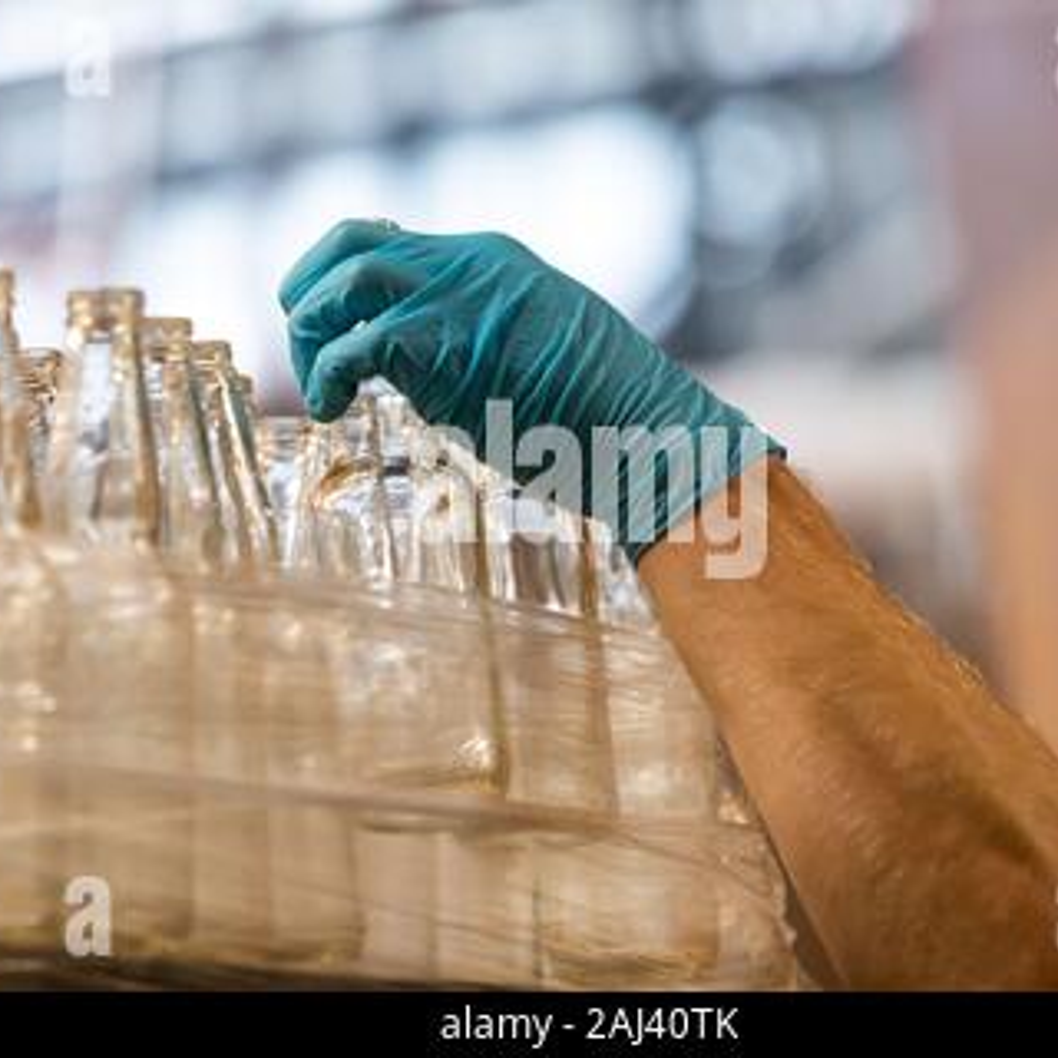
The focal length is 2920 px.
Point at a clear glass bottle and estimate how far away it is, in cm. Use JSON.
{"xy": [120, 626], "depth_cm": 95.5}
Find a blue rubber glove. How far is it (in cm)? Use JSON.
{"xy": [510, 355], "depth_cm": 113.7}
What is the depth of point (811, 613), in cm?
109.7
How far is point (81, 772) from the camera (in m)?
0.919
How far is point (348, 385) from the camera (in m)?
1.123
